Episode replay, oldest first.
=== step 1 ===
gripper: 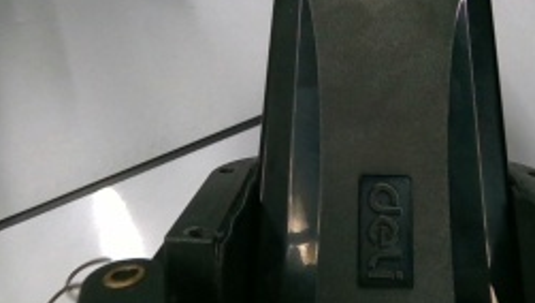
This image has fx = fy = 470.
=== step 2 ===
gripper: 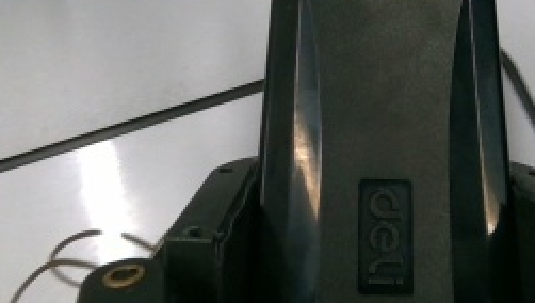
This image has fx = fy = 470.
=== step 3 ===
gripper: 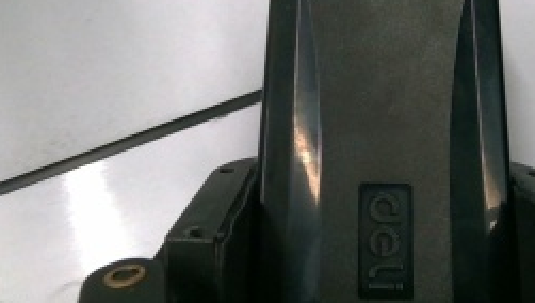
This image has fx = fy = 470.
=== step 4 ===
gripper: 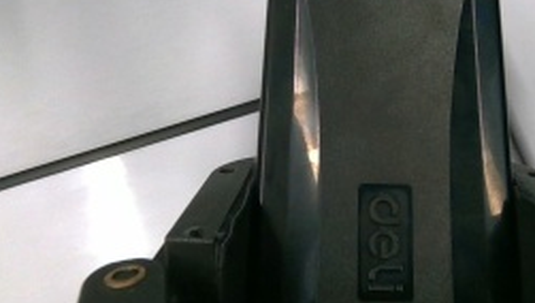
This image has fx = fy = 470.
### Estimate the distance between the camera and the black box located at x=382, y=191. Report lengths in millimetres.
77

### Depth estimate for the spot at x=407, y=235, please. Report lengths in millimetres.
74

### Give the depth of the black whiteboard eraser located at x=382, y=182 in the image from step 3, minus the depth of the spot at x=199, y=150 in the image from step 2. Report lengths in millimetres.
-49

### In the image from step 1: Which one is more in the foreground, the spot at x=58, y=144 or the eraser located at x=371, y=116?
eraser located at x=371, y=116

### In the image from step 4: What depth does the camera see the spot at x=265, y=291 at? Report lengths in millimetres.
77

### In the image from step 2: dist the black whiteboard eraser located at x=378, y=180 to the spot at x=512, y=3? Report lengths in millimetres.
96

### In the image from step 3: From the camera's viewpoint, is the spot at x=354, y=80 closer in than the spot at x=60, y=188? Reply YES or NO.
YES.

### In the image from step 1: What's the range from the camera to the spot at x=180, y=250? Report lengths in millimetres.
64

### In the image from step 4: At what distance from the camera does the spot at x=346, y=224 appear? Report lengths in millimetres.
76

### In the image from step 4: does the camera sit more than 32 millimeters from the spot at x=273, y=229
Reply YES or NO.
YES.

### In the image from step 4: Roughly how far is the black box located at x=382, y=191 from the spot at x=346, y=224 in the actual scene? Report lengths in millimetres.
8

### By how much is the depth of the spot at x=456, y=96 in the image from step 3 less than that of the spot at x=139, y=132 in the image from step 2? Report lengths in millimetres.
50

